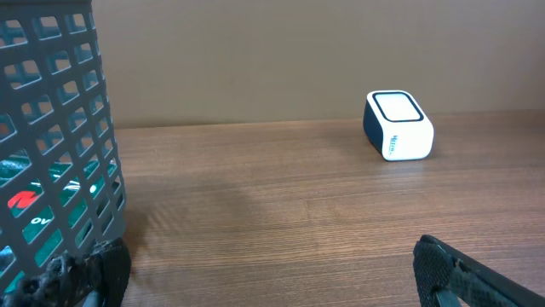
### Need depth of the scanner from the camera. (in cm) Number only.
45.3

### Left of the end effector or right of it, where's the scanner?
right

